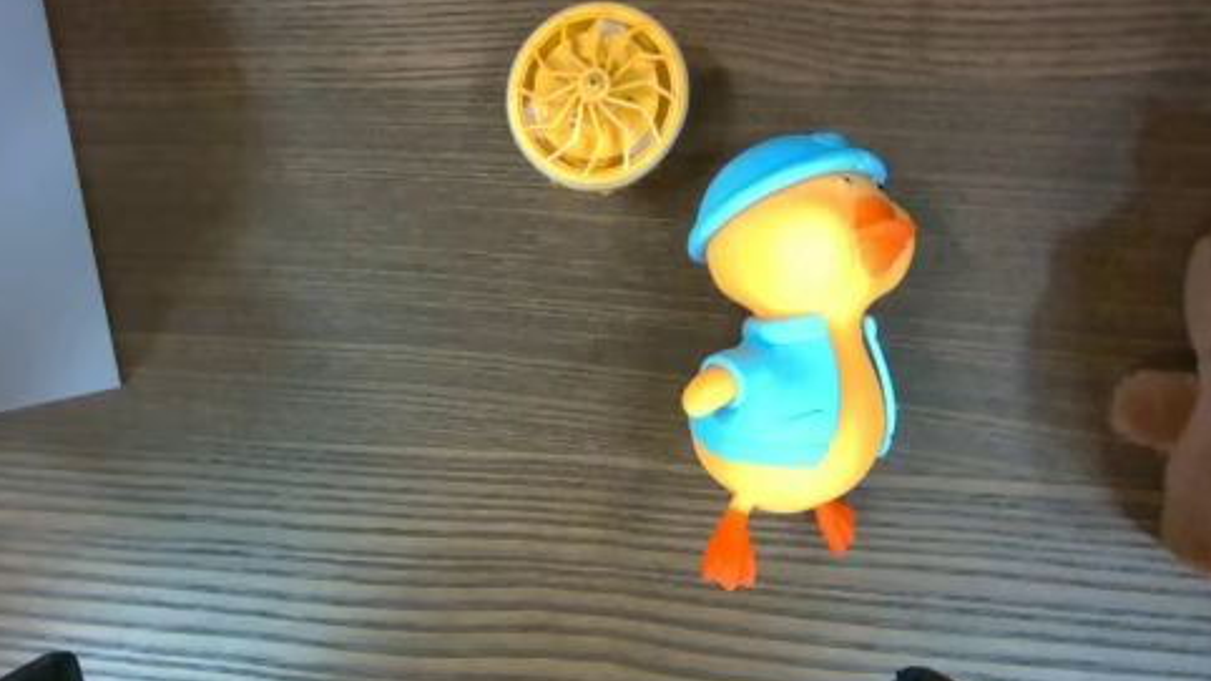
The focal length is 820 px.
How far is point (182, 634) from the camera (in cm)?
30.3
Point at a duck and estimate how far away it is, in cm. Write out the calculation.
Position in the image: (800, 239)
Opposite edges: (789, 514), (807, 135)
Apparent size = sqrt((807 - 789)**2 + (514 - 135)**2) = 379 px
True size ~ 10.1 cm
Depth = focal length * true size / apparent size = 820 * 10.1 / 379 = 21.9 cm
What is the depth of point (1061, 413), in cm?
24.7
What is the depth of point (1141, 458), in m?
0.245
